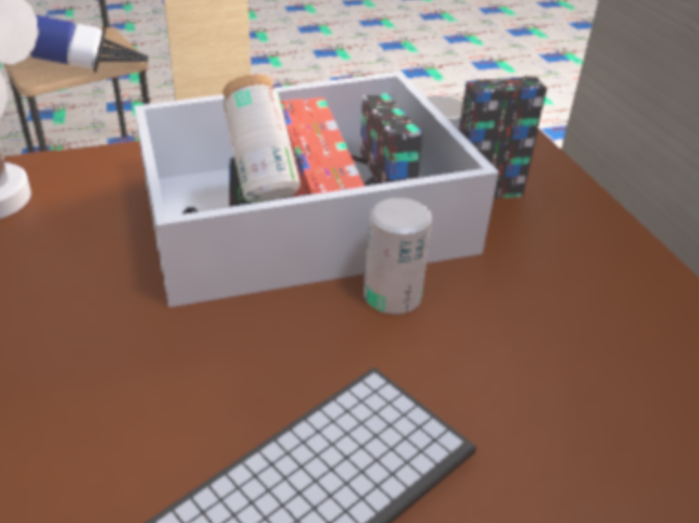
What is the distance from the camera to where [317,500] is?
0.62 metres

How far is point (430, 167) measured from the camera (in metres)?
1.01

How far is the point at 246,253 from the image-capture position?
0.81 meters

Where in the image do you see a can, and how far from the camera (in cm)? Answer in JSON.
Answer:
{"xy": [396, 255], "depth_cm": 77.7}

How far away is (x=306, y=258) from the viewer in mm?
846

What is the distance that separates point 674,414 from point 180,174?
0.70 m

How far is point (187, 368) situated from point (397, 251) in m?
0.26

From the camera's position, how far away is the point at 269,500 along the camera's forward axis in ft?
2.02

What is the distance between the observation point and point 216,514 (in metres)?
0.60

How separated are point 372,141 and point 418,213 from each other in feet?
0.74

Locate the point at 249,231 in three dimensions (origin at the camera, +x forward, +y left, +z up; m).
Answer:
(0.794, 0.113, 0.034)

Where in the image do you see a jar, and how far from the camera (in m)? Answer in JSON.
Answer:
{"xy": [260, 139], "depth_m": 0.804}

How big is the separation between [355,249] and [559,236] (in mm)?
283

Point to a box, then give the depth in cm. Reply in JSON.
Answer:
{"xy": [388, 141], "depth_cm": 88.5}

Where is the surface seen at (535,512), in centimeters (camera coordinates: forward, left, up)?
(64.7, -15.7, -21.6)

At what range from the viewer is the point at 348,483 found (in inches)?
25.13

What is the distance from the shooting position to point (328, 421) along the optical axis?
68.6cm
